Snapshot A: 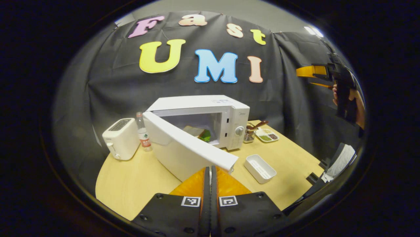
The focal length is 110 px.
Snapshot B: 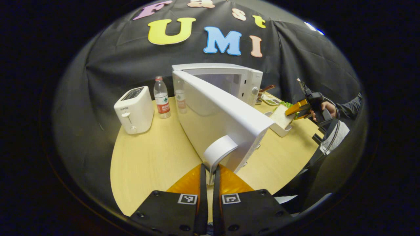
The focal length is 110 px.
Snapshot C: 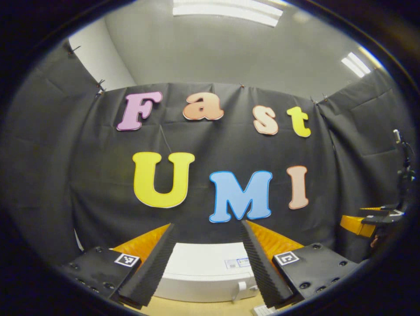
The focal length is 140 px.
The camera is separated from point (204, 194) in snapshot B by 71 millimeters.
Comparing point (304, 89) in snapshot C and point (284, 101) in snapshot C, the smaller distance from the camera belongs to point (284, 101) in snapshot C.
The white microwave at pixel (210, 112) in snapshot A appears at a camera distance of 428 millimeters.
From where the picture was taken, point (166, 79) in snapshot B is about 630 millimeters away.
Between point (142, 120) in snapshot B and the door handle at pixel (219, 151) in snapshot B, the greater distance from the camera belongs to point (142, 120) in snapshot B.
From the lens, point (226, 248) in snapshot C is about 497 millimeters away.
